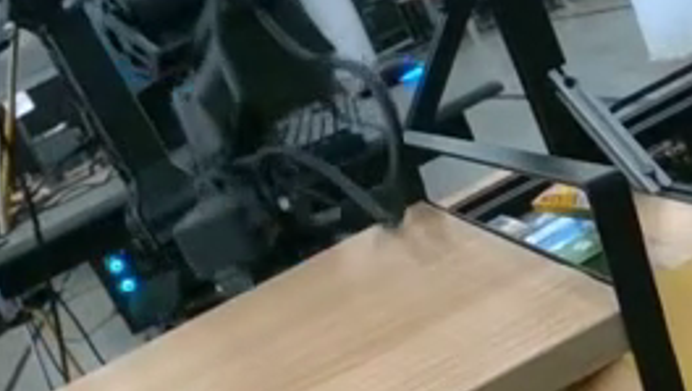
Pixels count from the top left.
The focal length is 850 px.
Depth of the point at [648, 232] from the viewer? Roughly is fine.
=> 632 mm
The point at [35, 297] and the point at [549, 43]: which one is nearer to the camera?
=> The point at [549, 43]
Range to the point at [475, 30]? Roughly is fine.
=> 804 mm
